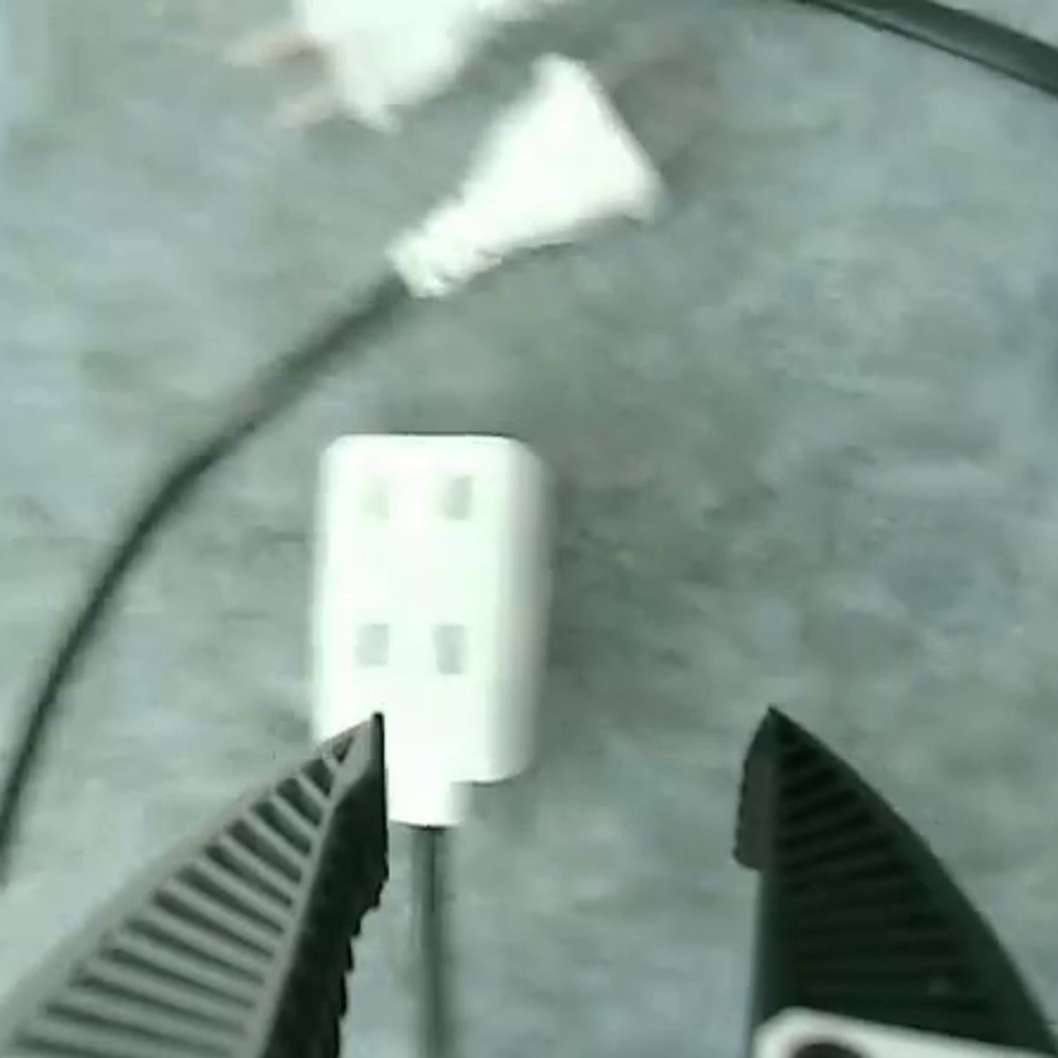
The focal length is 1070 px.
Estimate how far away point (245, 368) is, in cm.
18.6
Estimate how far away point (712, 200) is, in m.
0.166
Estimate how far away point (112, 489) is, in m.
0.191
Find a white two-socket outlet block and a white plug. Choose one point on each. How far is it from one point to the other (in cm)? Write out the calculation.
White two-socket outlet block: at (432, 575), depth: about 15.3 cm
White plug: at (558, 167), depth: about 16.0 cm
Gap in the image plane: about 6.4 cm
Depth gap = 16.0 - 15.3 = 0.7 cm
Total distance = sqrt(gap in the image plane^2 + depth gap^2) = sqrt(6.4^2 + 0.7^2) = 6.4 cm
